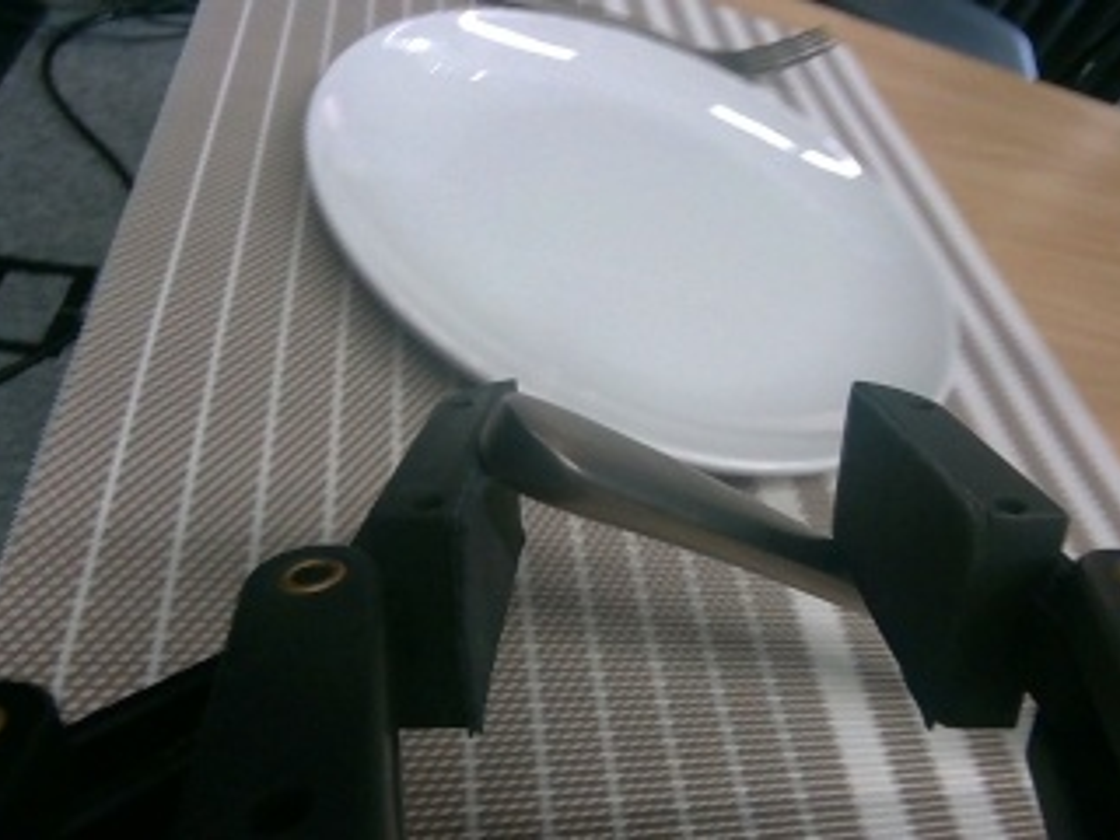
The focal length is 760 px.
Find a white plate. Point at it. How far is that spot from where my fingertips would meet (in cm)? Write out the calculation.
Where the fingertips would meet: pixel (677, 471), depth ≈ 11.4 cm
White plate: pixel (624, 229), depth ≈ 23.6 cm
Ahead = object depth - fingertip depth = 23.6 - 11.4 = 12.2 cm
Right of the fingertips ≈ -0.6 cm
Down from the fingertips ≈ -6.7 cm
Straight-line distance = √(ahead² + right² + down²) = √(12.2² + (-0.6)² + (-6.7)²) = 13.9 cm
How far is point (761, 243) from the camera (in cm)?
25.6
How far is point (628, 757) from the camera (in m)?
0.141
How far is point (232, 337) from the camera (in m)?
0.168
